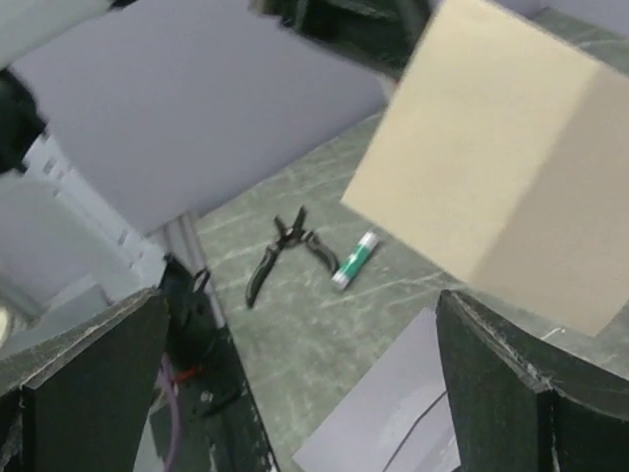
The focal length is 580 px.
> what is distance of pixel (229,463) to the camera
I'd say 62.2 cm.
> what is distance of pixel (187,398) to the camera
I'd say 70.0 cm.
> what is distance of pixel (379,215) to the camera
I'd say 27.6 cm.
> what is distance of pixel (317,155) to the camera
I'd say 94.1 cm.
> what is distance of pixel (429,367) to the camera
I'd say 60.2 cm.
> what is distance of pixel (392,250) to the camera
I'd say 73.8 cm.
